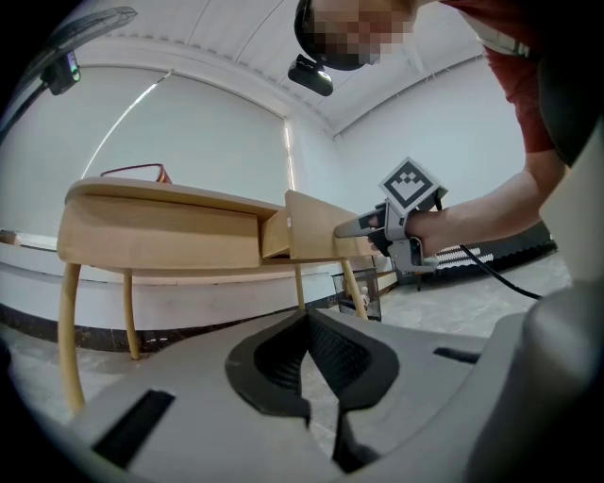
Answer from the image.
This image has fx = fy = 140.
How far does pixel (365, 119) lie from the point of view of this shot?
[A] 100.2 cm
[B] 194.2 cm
B
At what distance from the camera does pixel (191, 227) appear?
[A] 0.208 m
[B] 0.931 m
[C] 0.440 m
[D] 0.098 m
A
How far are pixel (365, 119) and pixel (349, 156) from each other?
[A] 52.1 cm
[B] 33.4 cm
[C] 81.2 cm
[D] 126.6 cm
C
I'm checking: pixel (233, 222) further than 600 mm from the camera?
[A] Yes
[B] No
B
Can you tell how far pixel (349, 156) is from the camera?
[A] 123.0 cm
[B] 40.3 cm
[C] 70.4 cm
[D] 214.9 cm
D
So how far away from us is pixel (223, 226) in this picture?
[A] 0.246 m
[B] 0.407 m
A
